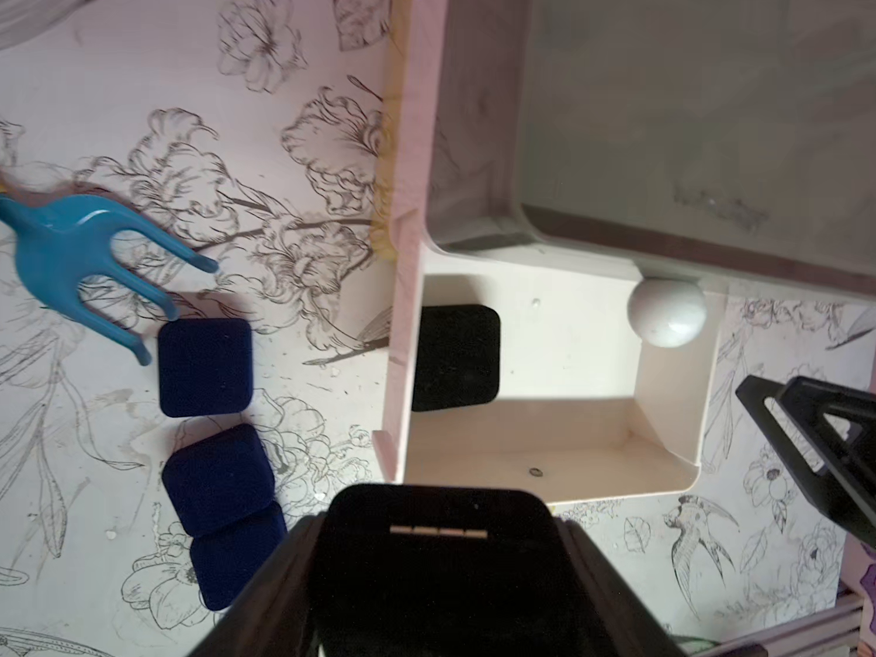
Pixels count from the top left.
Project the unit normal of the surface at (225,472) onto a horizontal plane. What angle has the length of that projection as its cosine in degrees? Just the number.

82

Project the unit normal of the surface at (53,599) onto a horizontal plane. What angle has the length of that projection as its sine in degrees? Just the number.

0

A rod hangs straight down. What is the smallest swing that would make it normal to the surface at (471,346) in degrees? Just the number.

5

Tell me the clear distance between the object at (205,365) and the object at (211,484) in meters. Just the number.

0.017

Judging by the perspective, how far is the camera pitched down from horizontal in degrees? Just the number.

70

